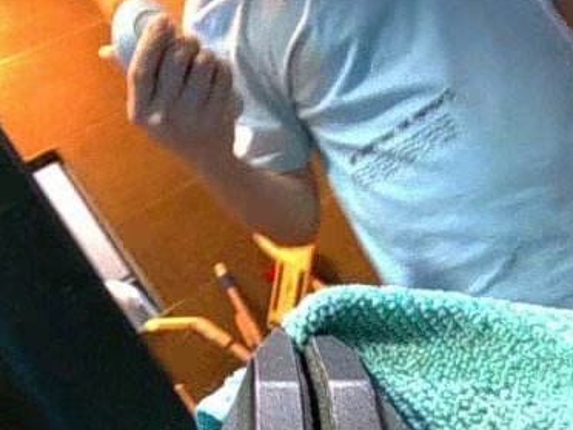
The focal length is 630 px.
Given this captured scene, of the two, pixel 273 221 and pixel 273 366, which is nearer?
pixel 273 366

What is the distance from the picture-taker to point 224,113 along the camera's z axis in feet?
1.76

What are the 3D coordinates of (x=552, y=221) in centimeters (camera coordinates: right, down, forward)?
(26.9, 0.7, 65.4)

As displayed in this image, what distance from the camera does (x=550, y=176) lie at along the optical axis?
657 mm

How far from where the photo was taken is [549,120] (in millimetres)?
661

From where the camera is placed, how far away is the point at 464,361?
0.349 feet

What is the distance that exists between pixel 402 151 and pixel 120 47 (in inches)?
12.87

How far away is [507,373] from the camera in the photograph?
0.10m

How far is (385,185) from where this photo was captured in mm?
707

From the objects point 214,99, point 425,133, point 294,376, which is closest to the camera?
point 294,376

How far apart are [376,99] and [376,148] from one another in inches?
2.06

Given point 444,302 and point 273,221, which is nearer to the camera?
point 444,302

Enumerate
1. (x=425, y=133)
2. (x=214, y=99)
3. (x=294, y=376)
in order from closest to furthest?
(x=294, y=376) < (x=214, y=99) < (x=425, y=133)

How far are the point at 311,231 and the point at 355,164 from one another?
9.4 centimetres

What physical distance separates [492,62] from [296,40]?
20.2 cm

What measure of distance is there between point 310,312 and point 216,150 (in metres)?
0.47

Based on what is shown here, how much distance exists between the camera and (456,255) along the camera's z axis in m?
0.69

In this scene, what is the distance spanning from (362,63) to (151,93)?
0.28 meters

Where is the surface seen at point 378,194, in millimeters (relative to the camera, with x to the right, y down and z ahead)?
(102, -22, 717)

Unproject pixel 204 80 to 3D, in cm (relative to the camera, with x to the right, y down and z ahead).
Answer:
(-6.6, -10.5, 50.0)

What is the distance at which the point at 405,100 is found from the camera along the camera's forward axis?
2.235ft

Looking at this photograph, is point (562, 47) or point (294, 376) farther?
point (562, 47)

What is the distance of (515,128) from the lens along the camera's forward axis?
660 mm
